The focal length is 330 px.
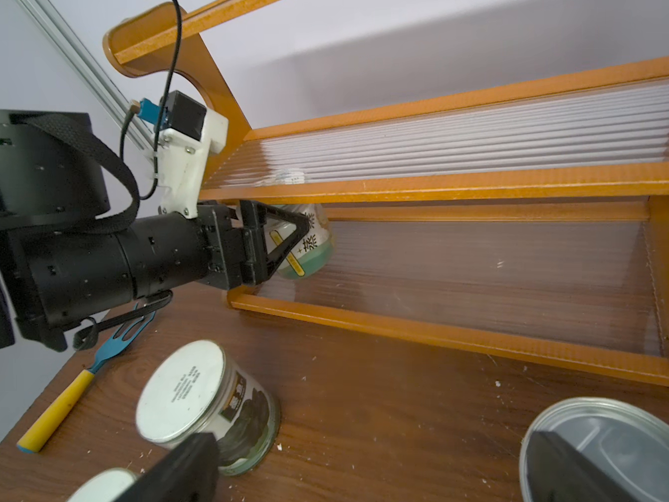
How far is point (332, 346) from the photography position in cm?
38.9

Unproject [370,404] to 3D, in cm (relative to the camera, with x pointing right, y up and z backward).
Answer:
(3.7, -14.3, -32.9)

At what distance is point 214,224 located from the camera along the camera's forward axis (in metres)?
0.28

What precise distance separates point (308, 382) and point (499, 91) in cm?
33.4

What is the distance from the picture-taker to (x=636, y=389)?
0.24 m

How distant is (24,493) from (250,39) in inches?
24.99

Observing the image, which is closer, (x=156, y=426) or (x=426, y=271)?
(x=156, y=426)

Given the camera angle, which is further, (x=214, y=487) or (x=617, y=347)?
(x=617, y=347)

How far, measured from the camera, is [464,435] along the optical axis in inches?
10.91

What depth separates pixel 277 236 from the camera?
361 mm

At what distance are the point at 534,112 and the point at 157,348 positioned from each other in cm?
53.6

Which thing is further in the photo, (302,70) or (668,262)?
(302,70)

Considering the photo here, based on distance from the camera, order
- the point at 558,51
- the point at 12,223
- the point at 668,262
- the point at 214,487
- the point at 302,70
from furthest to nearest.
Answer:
the point at 302,70 > the point at 558,51 > the point at 668,262 > the point at 12,223 > the point at 214,487

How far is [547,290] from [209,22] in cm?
37.8

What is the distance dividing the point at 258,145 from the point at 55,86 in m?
0.46

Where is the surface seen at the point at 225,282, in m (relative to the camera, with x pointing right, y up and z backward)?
(-0.092, -0.026, -0.294)

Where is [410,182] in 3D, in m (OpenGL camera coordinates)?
(0.062, 0.051, -0.268)

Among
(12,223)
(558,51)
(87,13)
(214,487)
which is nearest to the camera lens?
(214,487)

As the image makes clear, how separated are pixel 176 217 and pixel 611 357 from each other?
1.212 feet

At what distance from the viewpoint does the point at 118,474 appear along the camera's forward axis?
26.4 cm

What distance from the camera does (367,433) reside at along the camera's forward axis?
12.25 inches

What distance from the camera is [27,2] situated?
0.60 m

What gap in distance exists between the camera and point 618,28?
362mm
